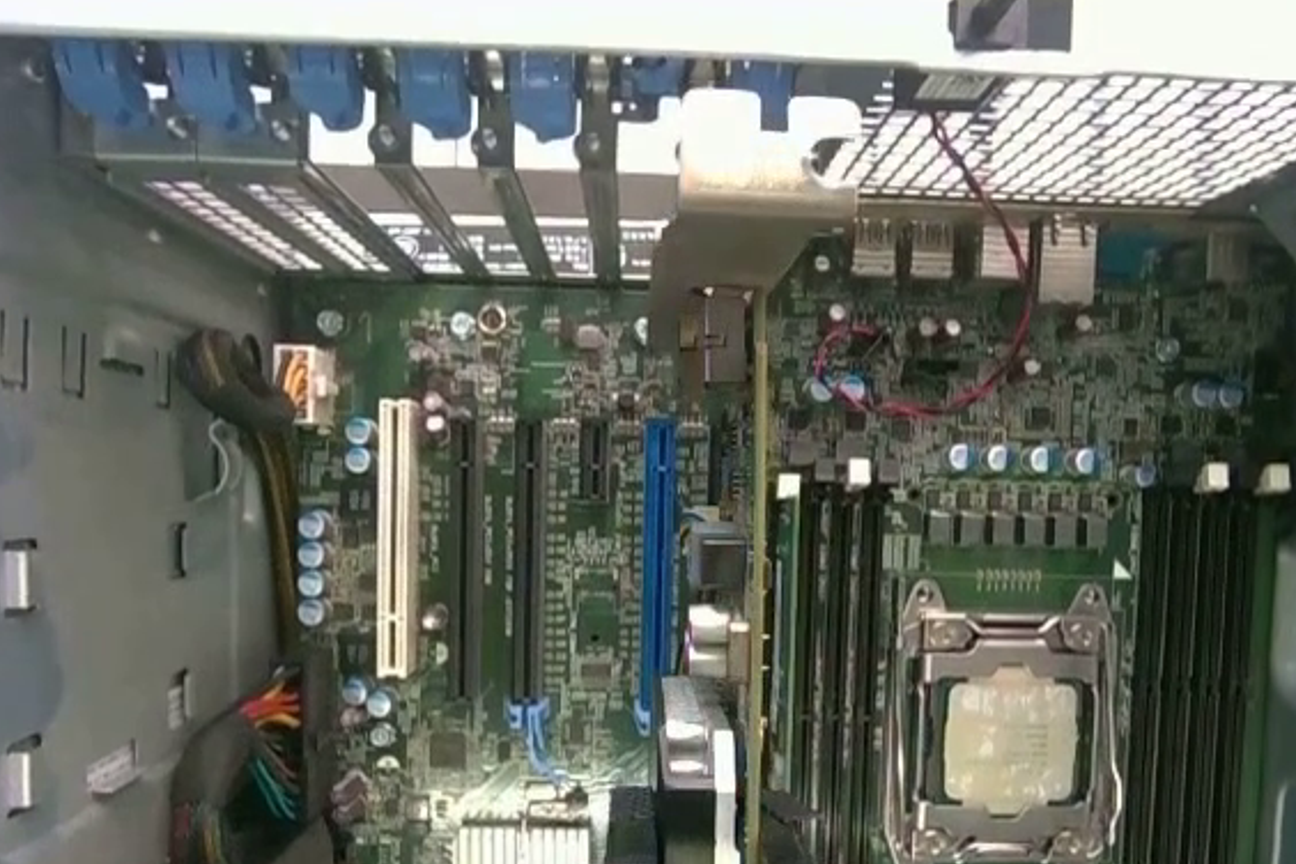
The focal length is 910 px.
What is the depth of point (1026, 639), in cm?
29.4
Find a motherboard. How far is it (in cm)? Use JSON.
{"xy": [568, 637], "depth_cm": 29.3}
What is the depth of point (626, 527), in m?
0.292
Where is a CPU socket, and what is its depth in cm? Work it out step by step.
Pixel: (1007, 743)
Edge pixels: (1003, 614), (1003, 862)
Size in the image = 862 - 614 = 248 px
True size: about 8.3 cm
Distance from the camera = focal length * true size / size in the image = 910 * 8.3 / 248 = 30.5 cm
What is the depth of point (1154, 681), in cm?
29.7
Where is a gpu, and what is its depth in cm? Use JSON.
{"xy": [704, 830], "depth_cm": 12.4}
